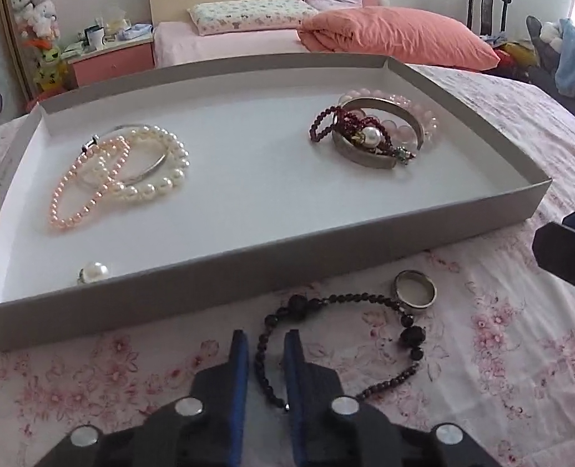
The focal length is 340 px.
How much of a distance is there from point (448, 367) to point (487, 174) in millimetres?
161

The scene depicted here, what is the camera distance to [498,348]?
0.130 metres

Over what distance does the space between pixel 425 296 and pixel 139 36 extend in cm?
191.6

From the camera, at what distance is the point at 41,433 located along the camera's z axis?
0.090 m

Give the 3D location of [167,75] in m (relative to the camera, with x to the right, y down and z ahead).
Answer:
(-0.096, -0.133, 0.249)

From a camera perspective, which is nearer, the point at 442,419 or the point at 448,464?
the point at 448,464

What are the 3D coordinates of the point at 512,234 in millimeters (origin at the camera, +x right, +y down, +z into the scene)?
(143, -2, 182)

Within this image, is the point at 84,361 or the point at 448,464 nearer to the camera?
the point at 448,464

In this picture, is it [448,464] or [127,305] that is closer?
[448,464]

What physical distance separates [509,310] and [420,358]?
6.4cm

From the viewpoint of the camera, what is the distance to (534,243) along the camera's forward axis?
4.17 inches

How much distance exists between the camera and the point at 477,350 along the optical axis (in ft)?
0.425

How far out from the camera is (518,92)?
41.2cm

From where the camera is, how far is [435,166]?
0.221 meters

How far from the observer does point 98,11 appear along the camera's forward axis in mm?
1471

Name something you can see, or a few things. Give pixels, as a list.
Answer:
- single pearl ring (95, 273)

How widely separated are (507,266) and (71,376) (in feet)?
0.733

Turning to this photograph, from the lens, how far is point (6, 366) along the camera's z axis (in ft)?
0.345
